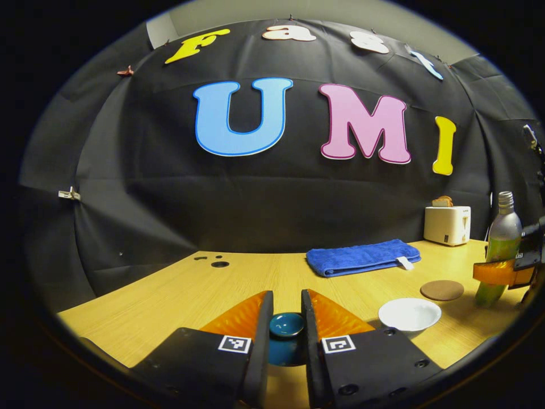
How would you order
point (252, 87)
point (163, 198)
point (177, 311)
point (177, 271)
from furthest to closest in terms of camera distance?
point (163, 198), point (252, 87), point (177, 271), point (177, 311)

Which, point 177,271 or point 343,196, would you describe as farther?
point 343,196

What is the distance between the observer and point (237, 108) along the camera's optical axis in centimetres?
51.9

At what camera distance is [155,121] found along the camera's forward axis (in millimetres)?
511

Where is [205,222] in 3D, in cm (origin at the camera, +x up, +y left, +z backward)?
(-7.1, 24.1, -61.6)

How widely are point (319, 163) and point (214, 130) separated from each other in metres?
0.368

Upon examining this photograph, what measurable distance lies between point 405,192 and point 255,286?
2.154ft

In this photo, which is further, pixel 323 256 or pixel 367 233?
pixel 367 233

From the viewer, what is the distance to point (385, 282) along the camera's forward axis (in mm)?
322

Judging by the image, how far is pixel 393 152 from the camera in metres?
0.538

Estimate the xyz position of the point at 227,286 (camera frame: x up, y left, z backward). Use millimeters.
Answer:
(-211, 106, -372)

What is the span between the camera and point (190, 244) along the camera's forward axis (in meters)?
0.641

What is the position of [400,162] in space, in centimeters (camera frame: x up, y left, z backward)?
(18.6, -47.8, -54.6)

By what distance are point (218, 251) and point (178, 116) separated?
59.1cm

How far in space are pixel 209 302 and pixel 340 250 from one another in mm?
457

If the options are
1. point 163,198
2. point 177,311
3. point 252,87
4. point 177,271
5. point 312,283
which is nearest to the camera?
point 177,311

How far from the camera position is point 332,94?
0.502m

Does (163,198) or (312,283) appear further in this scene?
(163,198)

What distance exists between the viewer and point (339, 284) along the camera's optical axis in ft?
1.174

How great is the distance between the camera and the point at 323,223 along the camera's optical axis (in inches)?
24.21

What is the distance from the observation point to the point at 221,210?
60.5 cm

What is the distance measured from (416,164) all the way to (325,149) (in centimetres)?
40.3

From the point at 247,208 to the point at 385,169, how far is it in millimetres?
523
